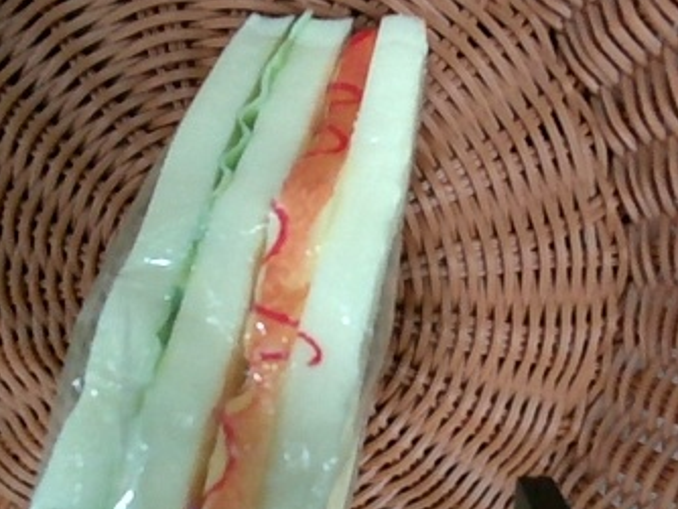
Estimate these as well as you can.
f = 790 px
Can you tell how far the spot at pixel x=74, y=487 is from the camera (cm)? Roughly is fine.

14

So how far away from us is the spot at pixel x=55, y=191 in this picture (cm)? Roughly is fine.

23

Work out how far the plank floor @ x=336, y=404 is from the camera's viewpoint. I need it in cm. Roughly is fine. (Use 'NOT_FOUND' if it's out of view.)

NOT_FOUND

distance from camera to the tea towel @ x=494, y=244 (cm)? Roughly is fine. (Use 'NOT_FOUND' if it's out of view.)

NOT_FOUND

